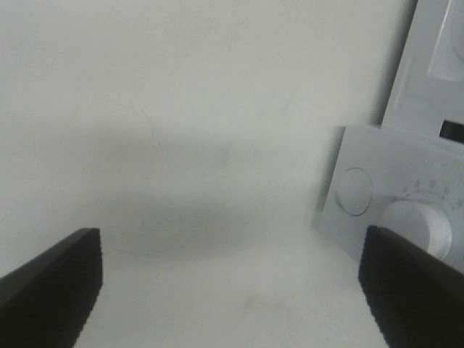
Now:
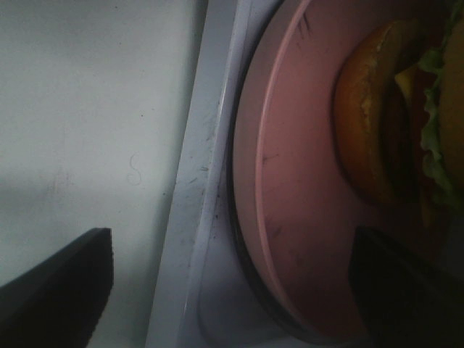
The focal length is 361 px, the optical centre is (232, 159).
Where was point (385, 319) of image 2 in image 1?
on the gripper
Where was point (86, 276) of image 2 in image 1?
on the gripper
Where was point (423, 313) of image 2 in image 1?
on the gripper
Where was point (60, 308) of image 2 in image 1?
on the gripper
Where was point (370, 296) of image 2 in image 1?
on the gripper
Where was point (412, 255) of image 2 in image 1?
on the gripper
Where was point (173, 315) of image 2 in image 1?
out of view
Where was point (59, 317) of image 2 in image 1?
on the gripper
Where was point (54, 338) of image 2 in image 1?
on the gripper
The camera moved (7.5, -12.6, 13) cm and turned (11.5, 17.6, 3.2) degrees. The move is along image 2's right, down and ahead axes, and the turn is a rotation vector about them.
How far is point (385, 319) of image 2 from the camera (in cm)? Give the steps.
Match in image 1: it moves with the camera, so can't triangulate
Depth by eye ≈ 9.9 cm
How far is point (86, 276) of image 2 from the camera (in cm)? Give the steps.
Match in image 1: it moves with the camera, so can't triangulate
Depth by eye ≈ 9.9 cm
